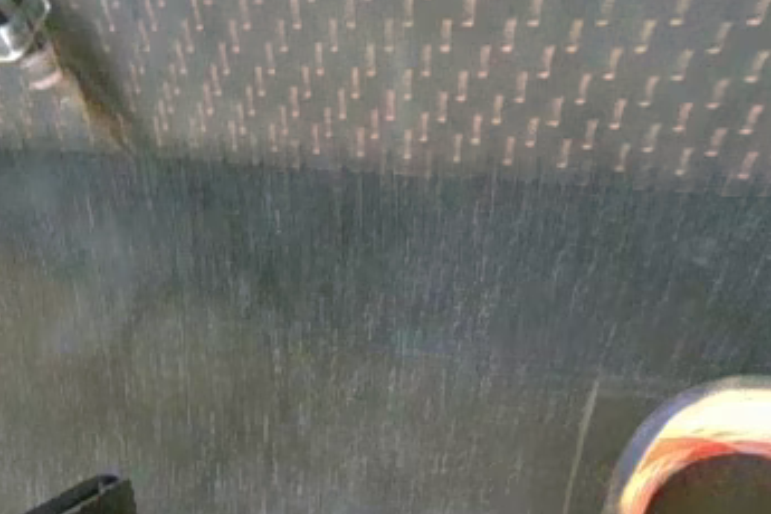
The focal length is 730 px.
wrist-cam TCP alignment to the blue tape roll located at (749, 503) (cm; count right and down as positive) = 9, 12
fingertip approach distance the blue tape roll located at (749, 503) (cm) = 11
